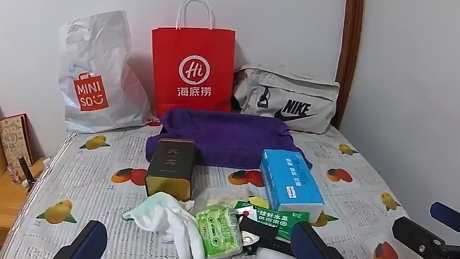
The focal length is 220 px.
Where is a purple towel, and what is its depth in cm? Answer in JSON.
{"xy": [221, 136], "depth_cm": 59.0}
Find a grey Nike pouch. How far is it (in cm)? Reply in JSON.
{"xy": [288, 97], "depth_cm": 59.9}
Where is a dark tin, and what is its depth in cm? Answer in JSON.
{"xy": [172, 167], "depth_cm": 37.9}
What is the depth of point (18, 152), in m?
0.68
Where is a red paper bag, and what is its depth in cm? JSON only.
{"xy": [193, 68], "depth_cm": 57.5}
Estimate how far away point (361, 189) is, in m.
0.43
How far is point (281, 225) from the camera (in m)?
0.31
